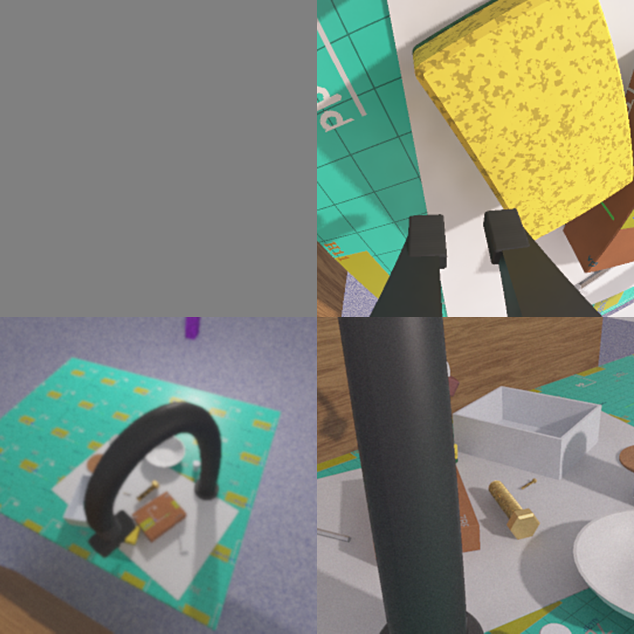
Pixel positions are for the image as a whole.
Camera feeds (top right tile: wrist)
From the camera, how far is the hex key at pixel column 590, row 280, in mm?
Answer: 212
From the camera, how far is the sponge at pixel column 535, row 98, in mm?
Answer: 73
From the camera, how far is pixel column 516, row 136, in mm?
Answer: 79
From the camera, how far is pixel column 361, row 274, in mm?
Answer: 150
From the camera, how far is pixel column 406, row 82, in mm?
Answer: 91
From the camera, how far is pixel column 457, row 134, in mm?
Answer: 75
